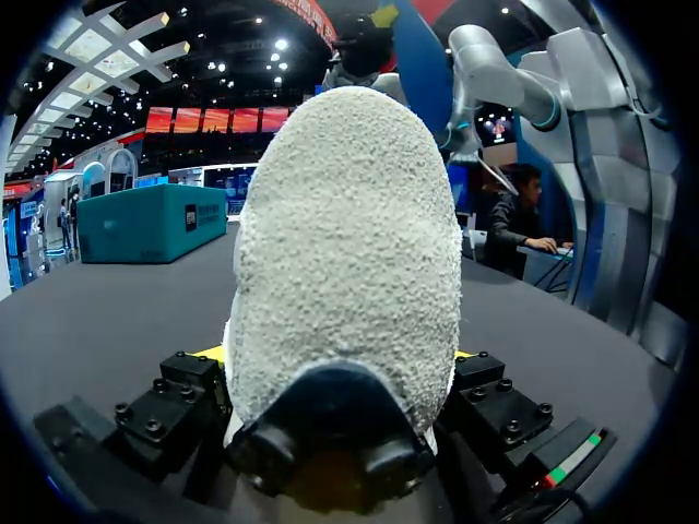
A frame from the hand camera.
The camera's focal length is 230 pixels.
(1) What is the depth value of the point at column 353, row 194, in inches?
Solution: The depth is 2.1 inches.
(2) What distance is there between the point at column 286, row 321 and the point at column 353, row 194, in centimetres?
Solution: About 3.3 centimetres, straight-line.
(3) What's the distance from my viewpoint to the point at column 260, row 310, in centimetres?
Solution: Roughly 5.2 centimetres from the viewpoint.
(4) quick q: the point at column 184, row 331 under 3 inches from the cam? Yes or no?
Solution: No
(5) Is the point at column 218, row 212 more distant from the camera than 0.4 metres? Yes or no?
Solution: Yes
